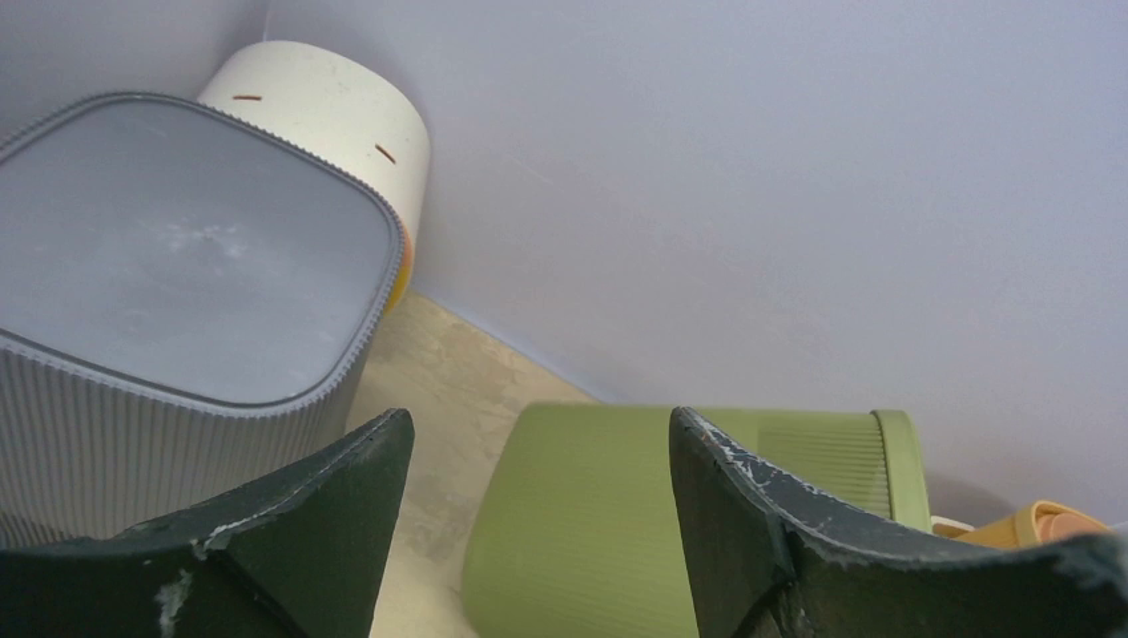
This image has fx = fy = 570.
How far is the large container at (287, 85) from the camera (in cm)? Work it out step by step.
Actual size ≈ 22.0 cm
Edges: (253, 45), (418, 224)
Apparent size = √((418 − 253)² + (224 − 45)²) = 243 px
Depth = focal length × actual size ÷ apparent size = 570 × 22.0 ÷ 243 = 51.6 cm
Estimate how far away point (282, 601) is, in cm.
7.7
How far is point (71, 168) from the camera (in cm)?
29.9
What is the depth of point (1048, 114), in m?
0.473
